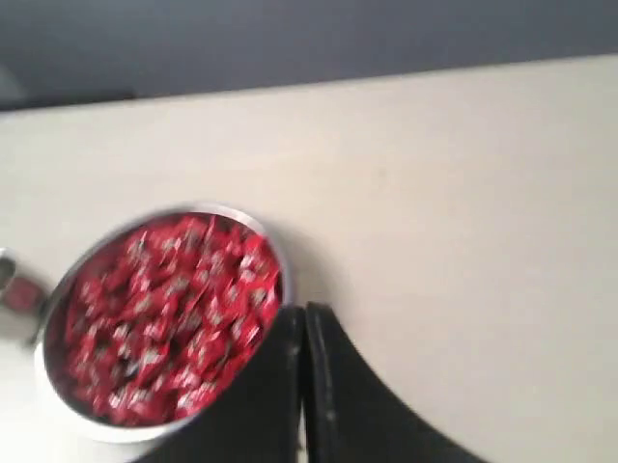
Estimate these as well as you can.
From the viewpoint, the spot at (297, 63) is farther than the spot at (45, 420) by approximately 52 cm.
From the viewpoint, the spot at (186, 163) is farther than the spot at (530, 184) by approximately 13 cm.
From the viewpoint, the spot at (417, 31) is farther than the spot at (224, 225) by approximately 37 cm.
